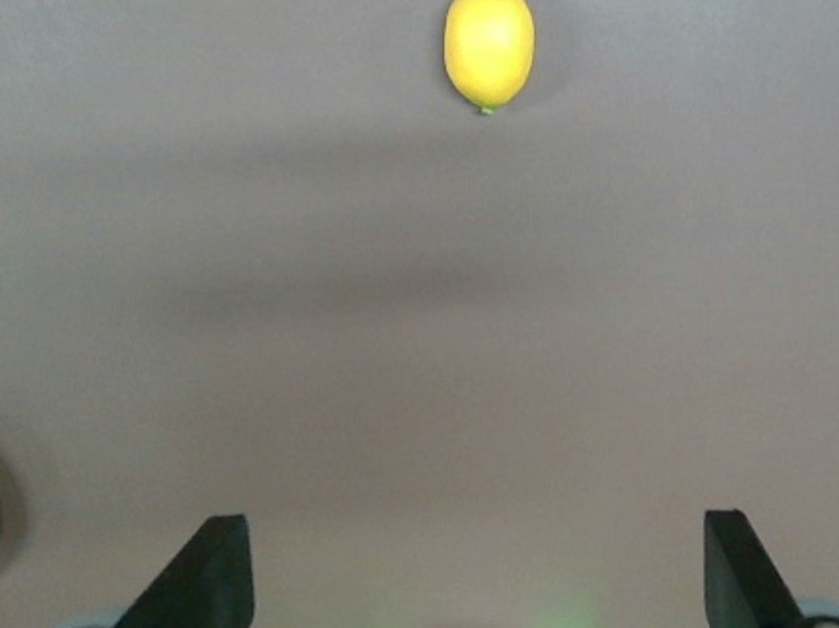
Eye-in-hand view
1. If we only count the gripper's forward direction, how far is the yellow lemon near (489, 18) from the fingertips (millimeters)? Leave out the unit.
374
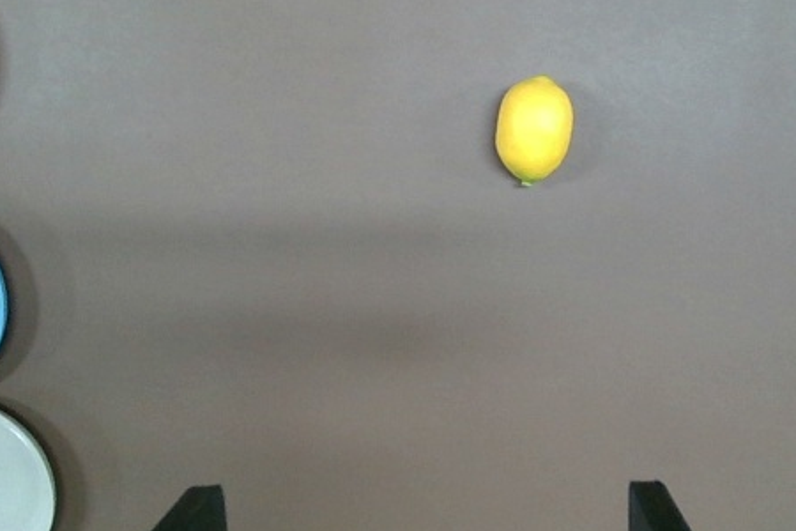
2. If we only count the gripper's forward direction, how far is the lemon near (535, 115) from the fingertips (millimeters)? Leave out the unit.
403
